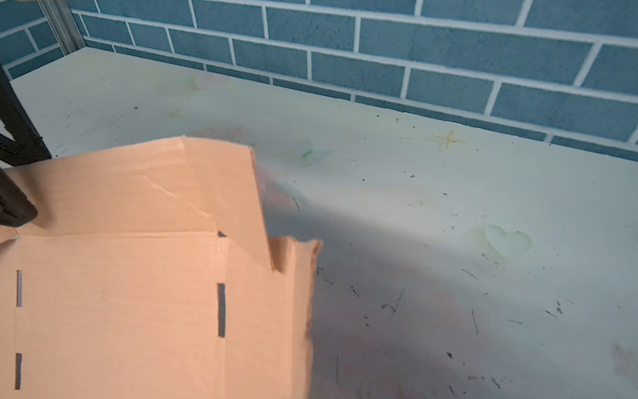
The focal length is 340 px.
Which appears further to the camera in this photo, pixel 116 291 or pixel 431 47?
pixel 431 47

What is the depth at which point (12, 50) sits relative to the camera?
565 mm

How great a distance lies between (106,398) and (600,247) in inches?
13.63

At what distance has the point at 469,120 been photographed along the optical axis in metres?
0.411

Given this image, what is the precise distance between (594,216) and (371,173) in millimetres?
183

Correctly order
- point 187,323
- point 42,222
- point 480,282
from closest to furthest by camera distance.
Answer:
point 187,323 < point 42,222 < point 480,282

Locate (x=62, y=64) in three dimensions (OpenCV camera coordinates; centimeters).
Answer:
(-44.1, -21.4, 56.5)

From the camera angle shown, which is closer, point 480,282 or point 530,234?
point 480,282

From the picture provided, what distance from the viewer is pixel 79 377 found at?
154mm

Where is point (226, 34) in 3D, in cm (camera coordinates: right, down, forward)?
(-13.4, -21.5, 49.2)

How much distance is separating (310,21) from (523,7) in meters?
0.216

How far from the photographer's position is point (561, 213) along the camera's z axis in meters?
0.304

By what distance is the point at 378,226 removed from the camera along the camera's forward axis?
0.291 m

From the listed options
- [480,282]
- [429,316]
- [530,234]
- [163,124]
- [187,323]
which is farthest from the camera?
[163,124]

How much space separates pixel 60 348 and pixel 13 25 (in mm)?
657

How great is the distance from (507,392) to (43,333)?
26.2 cm

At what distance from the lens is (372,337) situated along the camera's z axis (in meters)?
0.218

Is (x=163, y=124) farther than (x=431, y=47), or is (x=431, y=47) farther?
(x=163, y=124)

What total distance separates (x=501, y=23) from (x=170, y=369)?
0.384m

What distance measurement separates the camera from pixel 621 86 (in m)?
0.338

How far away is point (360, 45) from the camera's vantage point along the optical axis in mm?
418

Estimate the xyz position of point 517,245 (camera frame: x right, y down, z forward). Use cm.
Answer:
(15.3, 3.5, 27.7)

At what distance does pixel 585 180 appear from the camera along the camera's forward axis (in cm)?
33.4
